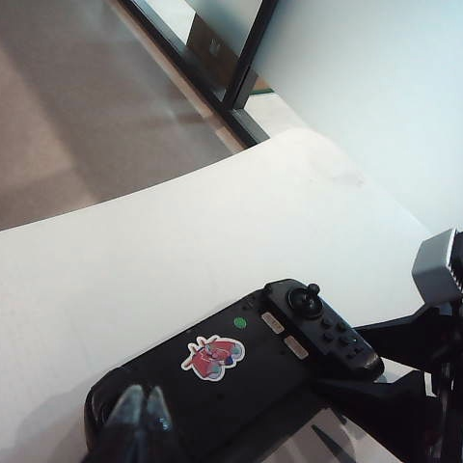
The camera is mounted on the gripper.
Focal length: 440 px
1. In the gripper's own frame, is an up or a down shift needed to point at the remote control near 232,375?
To aim directly at the remote control near 232,375, the end effector must shift, in its own frame, down.
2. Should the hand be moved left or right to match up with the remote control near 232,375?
Measured against the claw, the remote control near 232,375 lies right.
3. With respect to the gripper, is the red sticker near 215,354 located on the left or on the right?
Aligning the TCP with the red sticker near 215,354 requires a shift to the right.
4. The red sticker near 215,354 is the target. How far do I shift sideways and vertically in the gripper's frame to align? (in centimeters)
The alignment correction needed for the red sticker near 215,354 in the gripper's own frame is 2.9 cm to the right and 15.4 cm down.
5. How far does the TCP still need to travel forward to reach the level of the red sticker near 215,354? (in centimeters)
Measured along the approach axis, the fingertips are short of the red sticker near 215,354 by 17.3 cm.
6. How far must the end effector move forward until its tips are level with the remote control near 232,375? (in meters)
The remaining forward travel before the fingers are even with the remote control near 232,375 is 0.160 m.
